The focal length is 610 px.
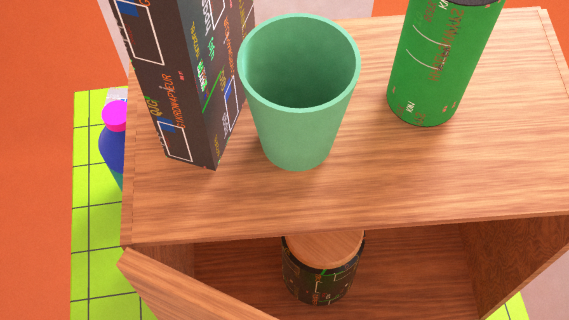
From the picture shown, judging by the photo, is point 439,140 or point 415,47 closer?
point 415,47

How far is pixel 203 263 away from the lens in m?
0.720

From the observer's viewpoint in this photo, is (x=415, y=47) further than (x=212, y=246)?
No

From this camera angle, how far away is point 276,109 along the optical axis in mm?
340

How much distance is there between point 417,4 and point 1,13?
1.827 m

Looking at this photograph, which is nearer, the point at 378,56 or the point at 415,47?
the point at 415,47

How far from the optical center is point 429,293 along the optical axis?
70.1 centimetres

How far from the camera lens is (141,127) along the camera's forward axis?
1.453 ft

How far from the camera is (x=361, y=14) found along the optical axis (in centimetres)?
128.4

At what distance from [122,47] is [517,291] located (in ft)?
3.125

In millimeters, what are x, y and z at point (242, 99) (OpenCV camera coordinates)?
(-31, -44, 443)

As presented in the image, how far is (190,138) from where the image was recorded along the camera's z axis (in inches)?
15.43

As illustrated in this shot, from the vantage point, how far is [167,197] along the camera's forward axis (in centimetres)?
41.6

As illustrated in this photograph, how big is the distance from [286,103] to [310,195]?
0.228 feet

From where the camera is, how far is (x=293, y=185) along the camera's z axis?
1.378ft

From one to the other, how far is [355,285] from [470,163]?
12.48 inches

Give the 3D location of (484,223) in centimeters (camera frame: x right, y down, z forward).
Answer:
(21.4, 6.8, 65.0)

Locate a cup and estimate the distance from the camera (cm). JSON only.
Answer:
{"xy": [298, 79], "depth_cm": 41.7}
